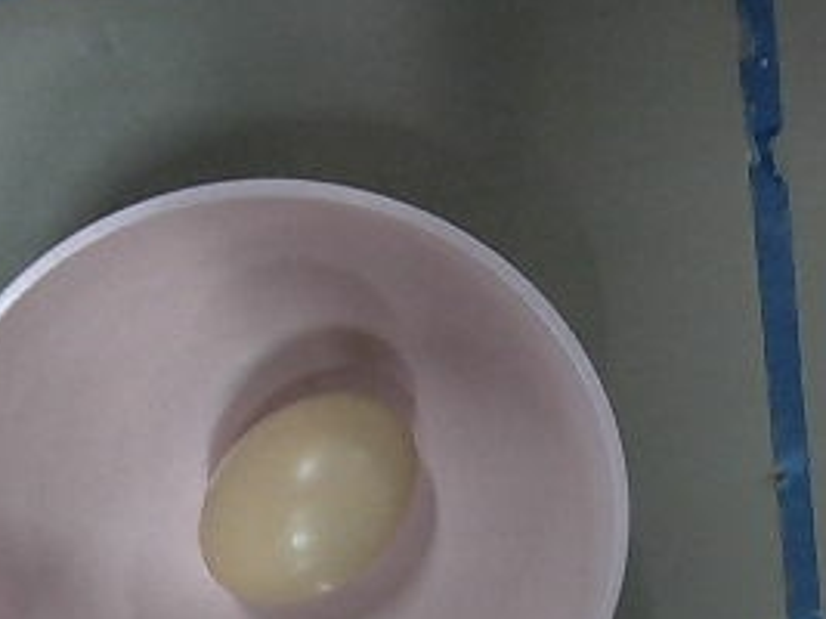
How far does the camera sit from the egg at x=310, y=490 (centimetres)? 32.8 centimetres
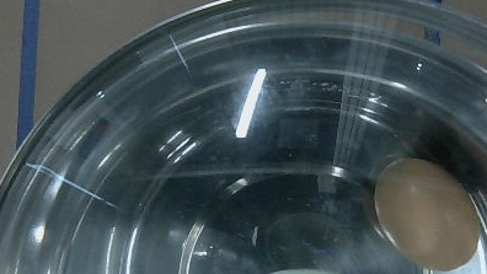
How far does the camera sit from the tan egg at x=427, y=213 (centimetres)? 26.9 centimetres
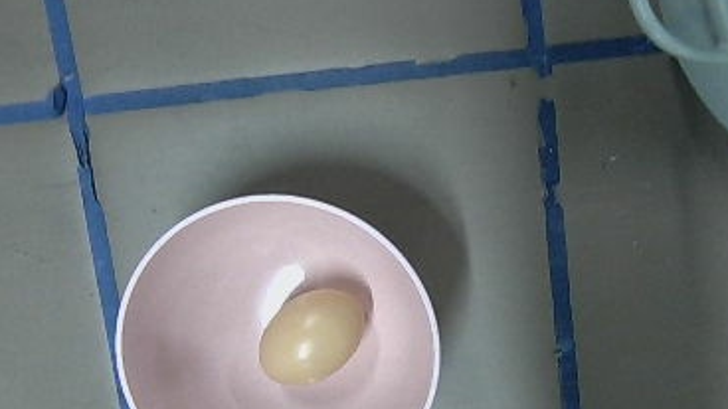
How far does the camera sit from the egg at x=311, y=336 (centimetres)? 45.0 centimetres
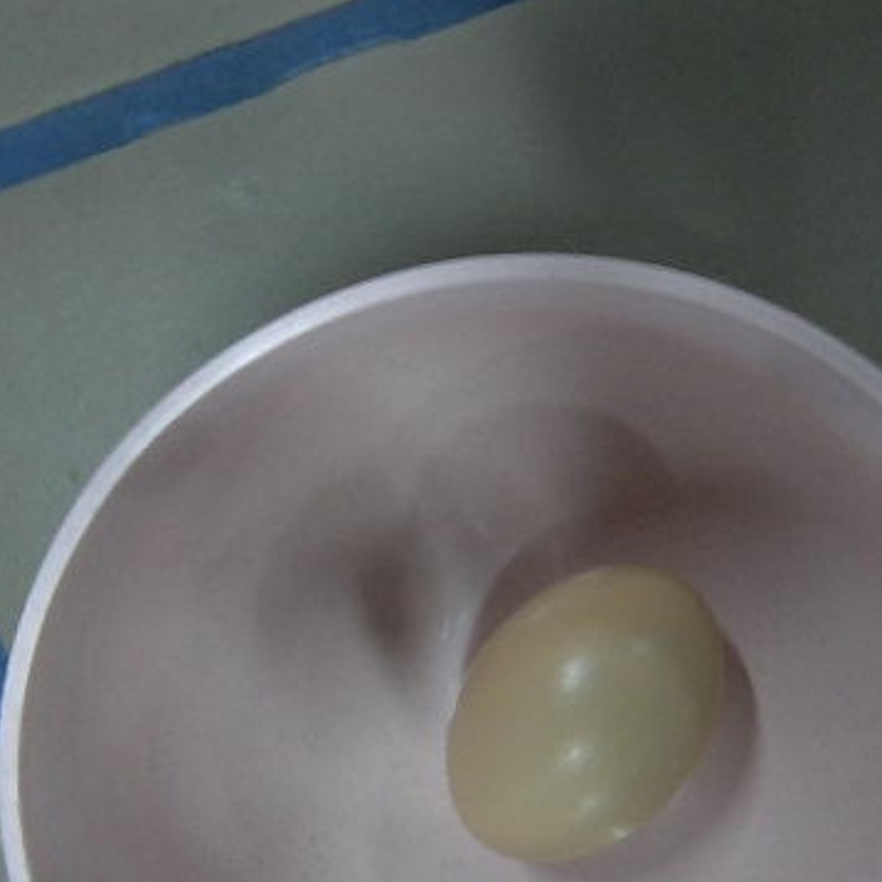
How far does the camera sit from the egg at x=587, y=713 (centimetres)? 18.8 centimetres
